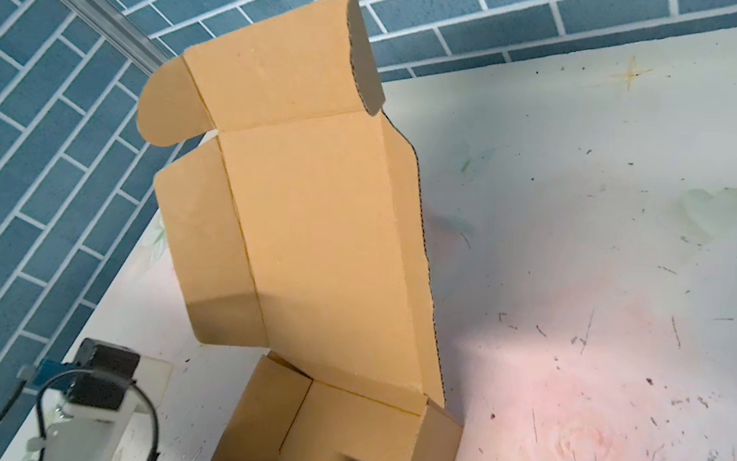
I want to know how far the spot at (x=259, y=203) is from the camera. around 12.0 inches
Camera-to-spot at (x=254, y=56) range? around 10.0 inches
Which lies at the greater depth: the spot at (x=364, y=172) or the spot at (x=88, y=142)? the spot at (x=88, y=142)
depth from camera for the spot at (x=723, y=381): around 8.5 inches
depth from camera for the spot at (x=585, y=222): around 12.2 inches
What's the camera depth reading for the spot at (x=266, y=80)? around 10.1 inches
